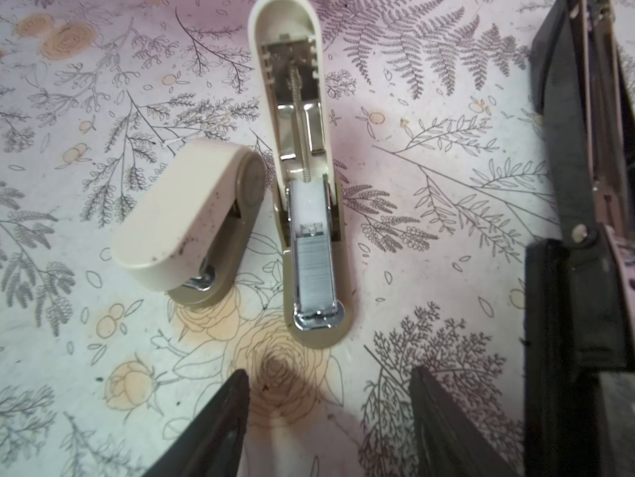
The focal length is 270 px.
The range from the camera to the small beige stapler located at (309, 193) is 10cm.
As far as I can tell, the point at (366, 367) is 10cm from the camera.
The image puts the point at (160, 235) at a depth of 9cm.
Subtracting the depth of the point at (78, 453) from that of the point at (413, 149) gives 4cm.
Of the point at (633, 89) and the point at (226, 202), the one in front from the camera's view is the point at (226, 202).
The point at (418, 229) sits 12cm from the camera.
The estimated distance from the small beige stapler located at (309, 193) to the point at (160, 235) is 5cm.
